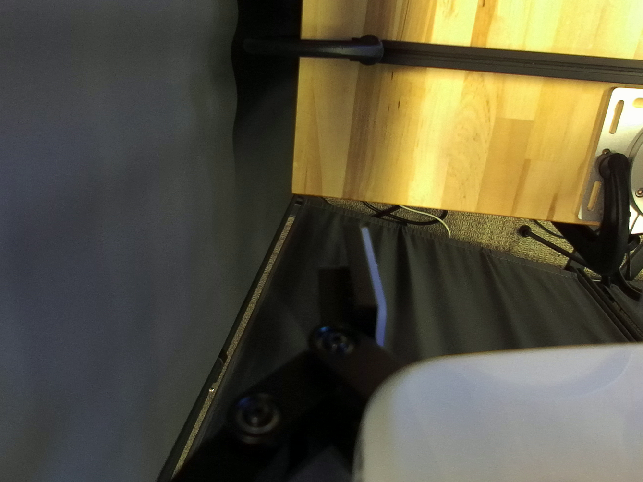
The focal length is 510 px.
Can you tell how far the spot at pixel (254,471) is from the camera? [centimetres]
Maybe 8.6cm.
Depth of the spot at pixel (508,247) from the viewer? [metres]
Roughly 1.222m from the viewpoint.
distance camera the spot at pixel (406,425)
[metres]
The depth is 0.070m.
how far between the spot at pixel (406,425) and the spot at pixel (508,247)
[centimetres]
Straight line: 122.9cm.
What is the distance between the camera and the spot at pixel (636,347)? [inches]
Its depth is about 3.2in.
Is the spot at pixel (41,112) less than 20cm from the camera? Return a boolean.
false
